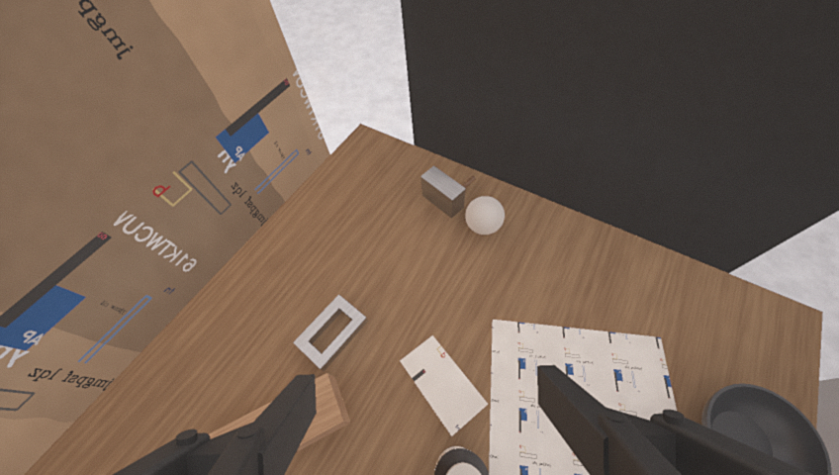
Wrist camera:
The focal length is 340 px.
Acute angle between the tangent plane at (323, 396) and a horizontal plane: 0 degrees
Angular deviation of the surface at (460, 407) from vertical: 80 degrees
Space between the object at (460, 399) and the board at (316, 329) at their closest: 0.068 m
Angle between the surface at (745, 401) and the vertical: 41 degrees
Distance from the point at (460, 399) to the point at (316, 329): 0.201 m
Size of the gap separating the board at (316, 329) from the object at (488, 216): 0.195 m
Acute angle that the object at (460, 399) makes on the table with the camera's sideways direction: 53 degrees
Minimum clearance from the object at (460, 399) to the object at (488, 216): 0.160 m
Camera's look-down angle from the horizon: 60 degrees
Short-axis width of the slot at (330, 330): 0.026 m
